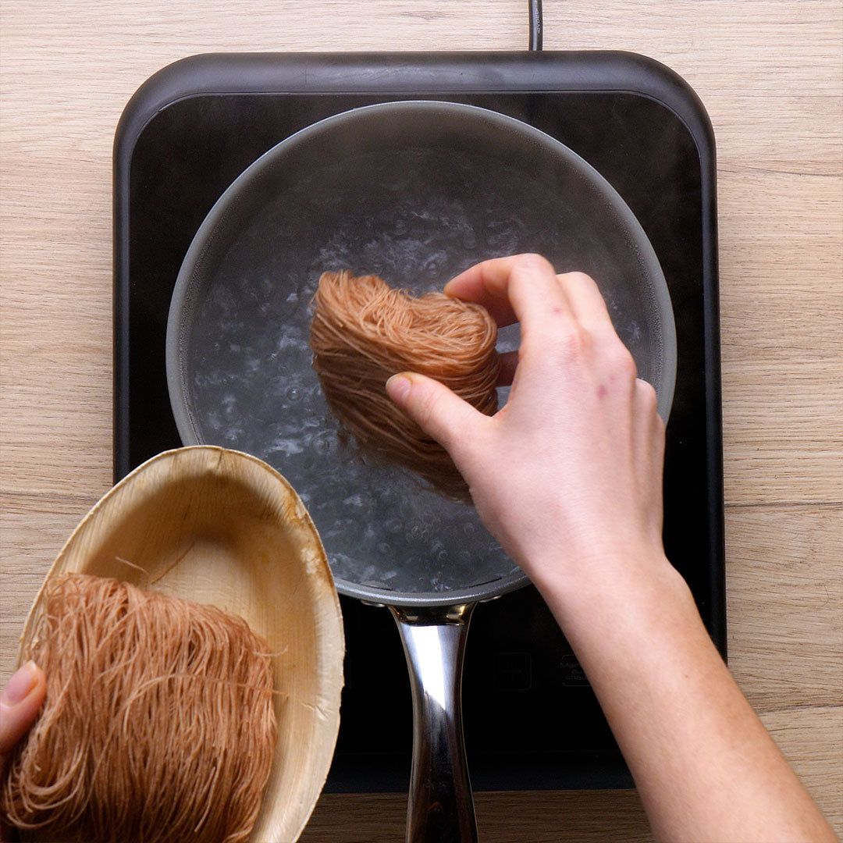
**20 centimetres of clearance, enough for the black induction cooktop? Format: JSON**
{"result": false}

**Across, is the pan rim bigger than 54 centimetres? Format: JSON**
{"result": false}

**Determine the length of the brown rice noodle at <391, 347>. Measure in centimeters. Format: JSON**
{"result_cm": 11.8}

**For my lab report, what is the width of the brown rice noodle at <391, 347> (centimeters)? Format: JSON**
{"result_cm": 8.3}

